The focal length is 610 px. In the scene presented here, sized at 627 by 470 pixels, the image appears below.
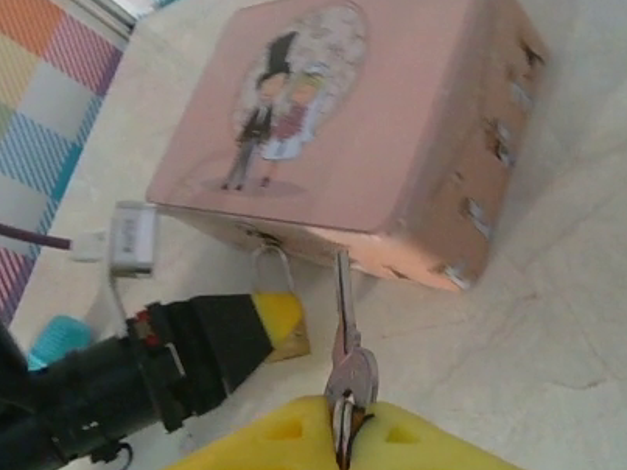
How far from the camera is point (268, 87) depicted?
391mm

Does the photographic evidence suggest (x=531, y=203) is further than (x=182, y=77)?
No

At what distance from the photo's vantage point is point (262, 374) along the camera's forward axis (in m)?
0.428

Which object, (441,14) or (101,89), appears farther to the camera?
(101,89)

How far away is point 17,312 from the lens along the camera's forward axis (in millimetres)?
725

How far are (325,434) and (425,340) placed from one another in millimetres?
283

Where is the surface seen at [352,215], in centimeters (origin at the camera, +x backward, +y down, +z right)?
(-30.2, -1.0, 1.9)

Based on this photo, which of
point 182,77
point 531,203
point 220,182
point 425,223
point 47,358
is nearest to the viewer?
point 425,223

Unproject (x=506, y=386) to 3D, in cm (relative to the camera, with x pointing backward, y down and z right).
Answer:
(-31.2, 7.7, 9.9)

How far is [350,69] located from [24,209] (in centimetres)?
62.2

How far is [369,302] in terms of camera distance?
39.3 centimetres

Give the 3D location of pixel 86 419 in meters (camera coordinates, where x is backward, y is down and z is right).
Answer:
(-0.332, 0.098, -0.120)

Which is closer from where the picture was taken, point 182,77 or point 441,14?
point 441,14

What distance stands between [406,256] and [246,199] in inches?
4.13

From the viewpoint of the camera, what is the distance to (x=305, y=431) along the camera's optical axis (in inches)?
3.24

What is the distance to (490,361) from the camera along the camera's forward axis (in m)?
0.323

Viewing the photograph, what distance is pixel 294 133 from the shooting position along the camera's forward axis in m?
0.357

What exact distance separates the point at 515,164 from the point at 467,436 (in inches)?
6.25

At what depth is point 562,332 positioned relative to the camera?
304 millimetres

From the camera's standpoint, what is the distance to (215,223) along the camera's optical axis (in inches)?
15.83

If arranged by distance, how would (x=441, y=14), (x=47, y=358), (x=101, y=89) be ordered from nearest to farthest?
(x=441, y=14) → (x=47, y=358) → (x=101, y=89)

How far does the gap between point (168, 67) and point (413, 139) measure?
20.60 inches

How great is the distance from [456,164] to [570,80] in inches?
4.38
